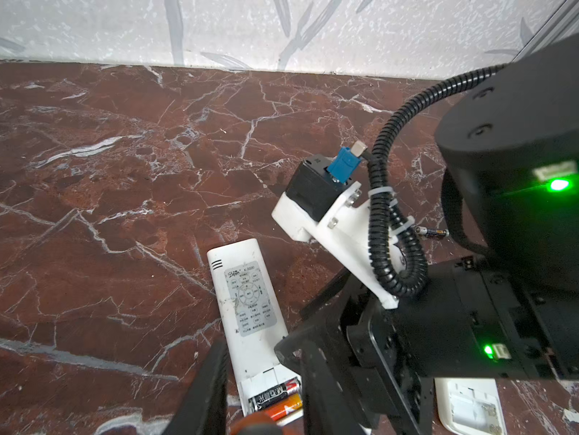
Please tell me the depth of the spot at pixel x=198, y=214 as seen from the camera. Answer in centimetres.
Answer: 28.3 cm or so.
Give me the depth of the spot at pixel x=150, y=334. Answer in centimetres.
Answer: Somewhere near 21.1 cm.
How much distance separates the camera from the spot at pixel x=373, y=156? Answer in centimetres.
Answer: Somewhere near 14.2 cm.
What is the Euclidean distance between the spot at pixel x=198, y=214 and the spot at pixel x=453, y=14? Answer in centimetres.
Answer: approx 64.2 cm
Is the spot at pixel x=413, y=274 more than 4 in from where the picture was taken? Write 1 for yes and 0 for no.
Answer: 1
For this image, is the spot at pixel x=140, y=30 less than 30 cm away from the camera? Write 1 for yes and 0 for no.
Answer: 0
